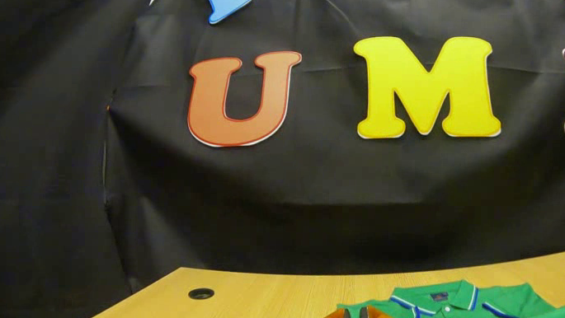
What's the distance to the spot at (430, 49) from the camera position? 560 mm.
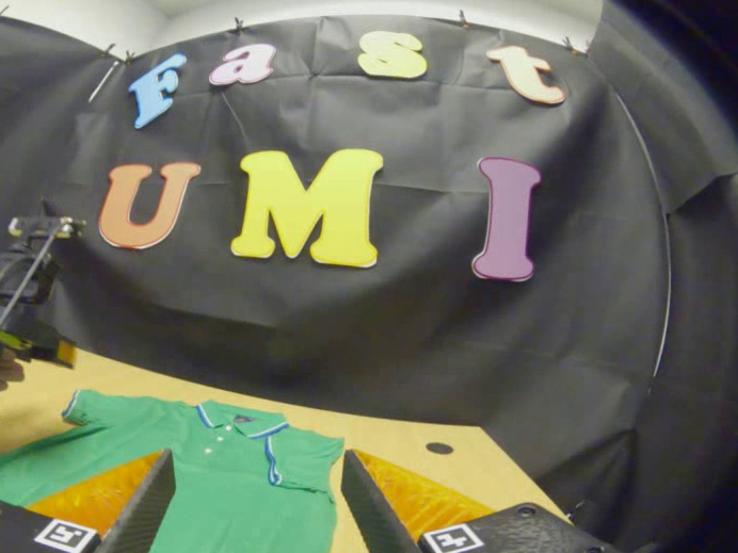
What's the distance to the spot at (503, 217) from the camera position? 702 mm.
